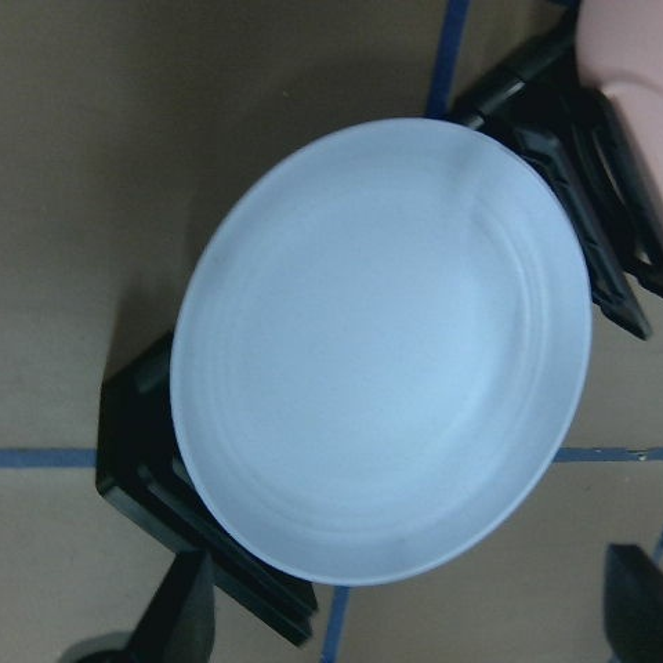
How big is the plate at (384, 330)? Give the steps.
Physical size ≈ 19.3 cm
Edges: (248, 549), (511, 154)
Size in pixels = √((511 − 248)² + (549 − 154)²) = 475 px
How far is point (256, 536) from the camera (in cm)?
26.5
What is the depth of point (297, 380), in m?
0.287
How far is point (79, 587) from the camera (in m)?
0.327
